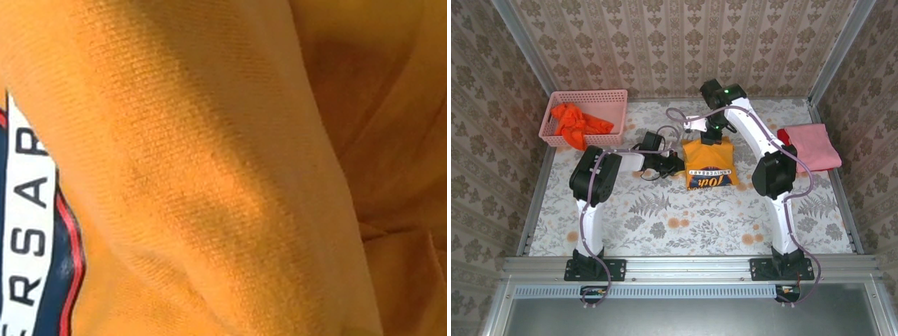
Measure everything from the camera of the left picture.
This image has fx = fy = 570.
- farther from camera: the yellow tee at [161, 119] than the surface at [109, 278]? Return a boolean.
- False
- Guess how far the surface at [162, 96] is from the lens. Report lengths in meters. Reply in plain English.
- The camera is separated from the surface at [162, 96] by 0.064 meters.
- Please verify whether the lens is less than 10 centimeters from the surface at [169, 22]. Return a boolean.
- True
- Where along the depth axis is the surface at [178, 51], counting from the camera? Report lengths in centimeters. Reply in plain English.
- From where the picture was taken, the surface at [178, 51] is about 6.6 centimeters away.
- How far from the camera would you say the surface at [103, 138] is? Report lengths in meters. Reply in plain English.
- From where the picture was taken, the surface at [103, 138] is about 0.065 meters away.
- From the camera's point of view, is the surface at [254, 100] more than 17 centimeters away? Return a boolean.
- False
